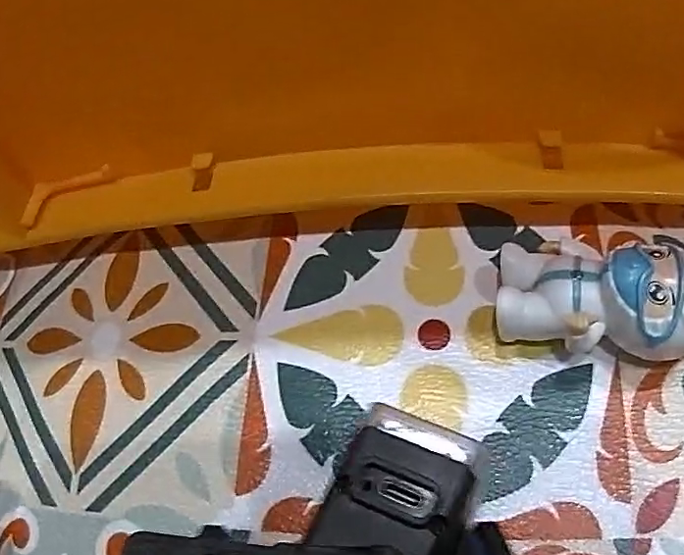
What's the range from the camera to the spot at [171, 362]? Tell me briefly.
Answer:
The camera is 15.5 cm from the spot at [171, 362].
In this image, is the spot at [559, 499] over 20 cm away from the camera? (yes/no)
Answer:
no
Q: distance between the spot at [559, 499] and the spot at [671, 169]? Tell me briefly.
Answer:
Around 9.2 cm.
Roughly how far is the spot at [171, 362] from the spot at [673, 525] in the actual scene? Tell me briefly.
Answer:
Roughly 13.1 cm.
